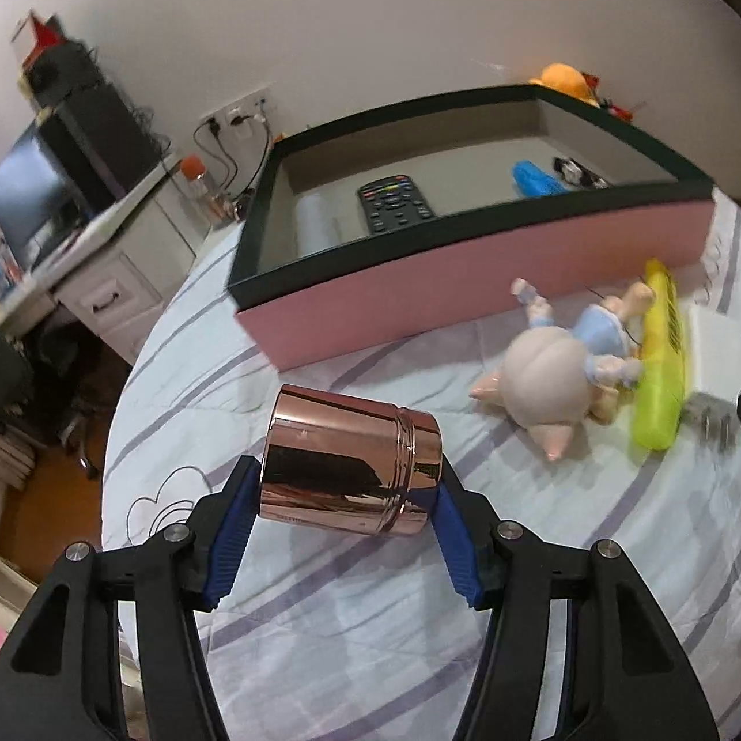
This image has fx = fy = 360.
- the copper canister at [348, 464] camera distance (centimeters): 10
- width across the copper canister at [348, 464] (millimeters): 51
